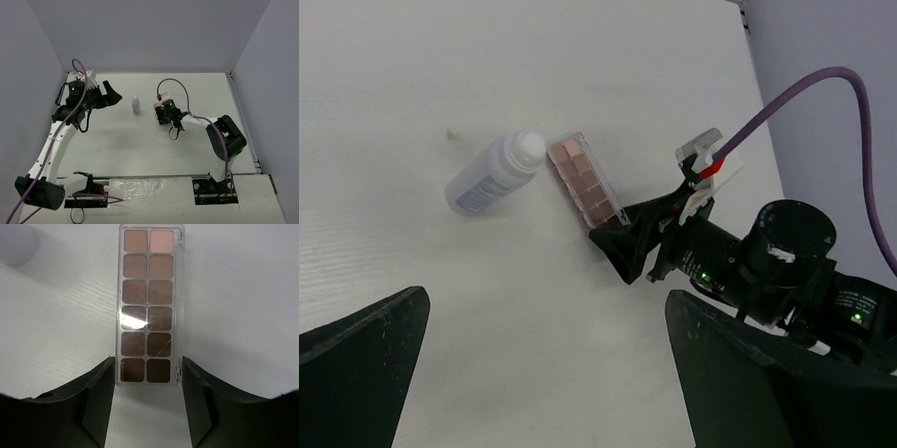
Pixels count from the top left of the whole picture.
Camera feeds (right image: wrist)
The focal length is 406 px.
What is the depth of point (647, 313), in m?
0.53
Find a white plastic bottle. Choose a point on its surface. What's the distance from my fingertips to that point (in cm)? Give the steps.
Where the fingertips would meet: at (547, 295), depth ~ 14.9 cm
White plastic bottle: at (494, 177), depth ~ 31.7 cm
Forward = object depth - fingertip depth = 31.7 - 14.9 = 16.8 cm
Right of the fingertips ~ -4.8 cm
Down from the fingertips ~ -7.3 cm
Total distance = sqrt(forward**2 + right**2 + down**2) = sqrt(16.8**2 + (-4.8)**2 + (-7.3)**2) = 18.9 cm
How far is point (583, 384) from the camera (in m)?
0.47
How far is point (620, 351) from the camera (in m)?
0.50
